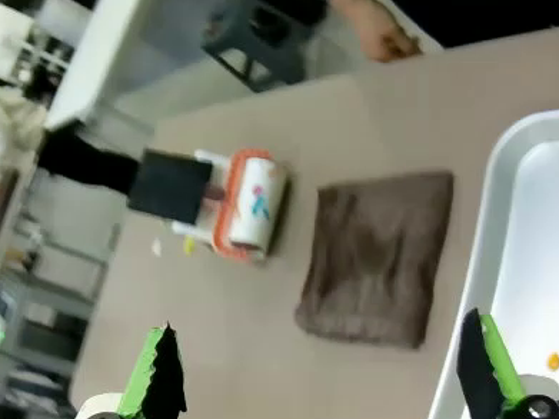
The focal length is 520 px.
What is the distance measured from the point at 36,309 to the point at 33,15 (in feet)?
14.228

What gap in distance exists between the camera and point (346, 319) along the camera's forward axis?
478 mm

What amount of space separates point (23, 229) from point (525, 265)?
6.840 ft

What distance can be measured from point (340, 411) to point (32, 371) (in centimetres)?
206.4

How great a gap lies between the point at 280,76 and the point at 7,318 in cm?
161.3

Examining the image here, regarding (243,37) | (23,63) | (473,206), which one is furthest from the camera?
(23,63)

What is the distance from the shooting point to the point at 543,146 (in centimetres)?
39.8

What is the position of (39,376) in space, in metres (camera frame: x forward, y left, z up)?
(2.175, 1.097, -0.799)

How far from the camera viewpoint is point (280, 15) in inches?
86.00

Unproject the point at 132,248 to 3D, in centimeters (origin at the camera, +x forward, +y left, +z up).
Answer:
(92.3, 26.6, -7.2)

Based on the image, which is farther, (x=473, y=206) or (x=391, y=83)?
(x=391, y=83)

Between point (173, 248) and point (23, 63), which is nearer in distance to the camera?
point (173, 248)

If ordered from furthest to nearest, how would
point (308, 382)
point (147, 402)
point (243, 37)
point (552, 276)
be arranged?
point (243, 37) → point (308, 382) → point (552, 276) → point (147, 402)

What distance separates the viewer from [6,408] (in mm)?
1929

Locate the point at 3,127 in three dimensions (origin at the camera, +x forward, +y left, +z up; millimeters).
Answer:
(2076, 1220, 357)

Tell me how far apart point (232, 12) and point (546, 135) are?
195.3 centimetres

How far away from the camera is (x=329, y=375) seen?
1.597 ft

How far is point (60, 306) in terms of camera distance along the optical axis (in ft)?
7.018

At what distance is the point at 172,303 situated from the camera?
0.751 metres

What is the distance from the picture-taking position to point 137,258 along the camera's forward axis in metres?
0.890

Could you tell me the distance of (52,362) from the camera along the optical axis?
2.106 meters

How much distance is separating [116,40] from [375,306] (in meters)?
1.474
